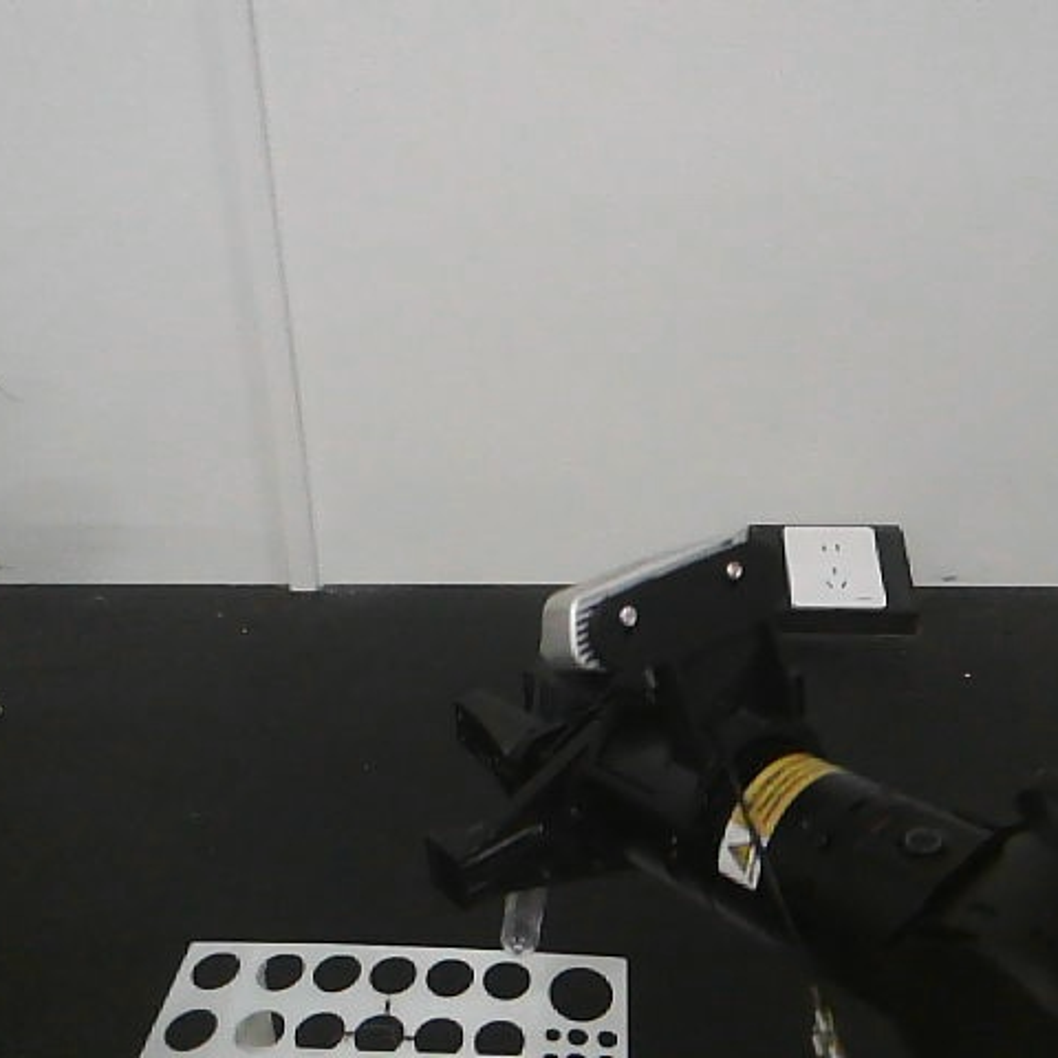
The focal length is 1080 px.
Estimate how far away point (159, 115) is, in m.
0.904
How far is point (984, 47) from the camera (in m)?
0.875
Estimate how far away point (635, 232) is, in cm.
93.4
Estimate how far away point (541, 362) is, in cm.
98.7
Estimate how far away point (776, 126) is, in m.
0.899
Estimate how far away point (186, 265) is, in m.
0.960
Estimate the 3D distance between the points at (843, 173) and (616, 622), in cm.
71.5
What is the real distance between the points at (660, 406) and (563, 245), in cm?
17.1
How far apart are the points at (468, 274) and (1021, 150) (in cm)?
47.9
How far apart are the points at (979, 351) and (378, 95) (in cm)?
57.1
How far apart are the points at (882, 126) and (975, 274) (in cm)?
15.7
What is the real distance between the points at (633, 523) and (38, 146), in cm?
61.5
